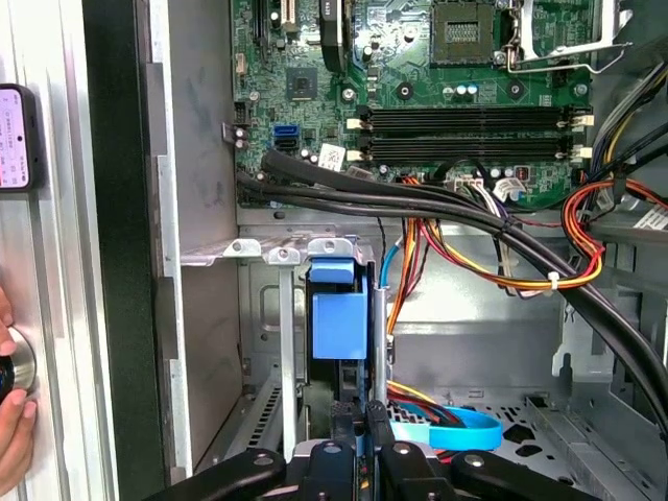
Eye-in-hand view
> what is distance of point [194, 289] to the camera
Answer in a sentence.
The depth of point [194, 289] is 23.0 cm.
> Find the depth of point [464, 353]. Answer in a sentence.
Point [464, 353] lies at roughly 31.9 cm from the camera.
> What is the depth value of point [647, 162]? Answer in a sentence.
Along the camera's viewing axis, point [647, 162] is 28.7 cm out.
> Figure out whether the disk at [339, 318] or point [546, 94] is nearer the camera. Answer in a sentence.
In this photo, of point [546, 94] and the disk at [339, 318], the one closer to the camera is the disk at [339, 318].
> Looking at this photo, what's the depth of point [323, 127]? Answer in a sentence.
The z-distance from the camera to point [323, 127] is 28.9 cm.
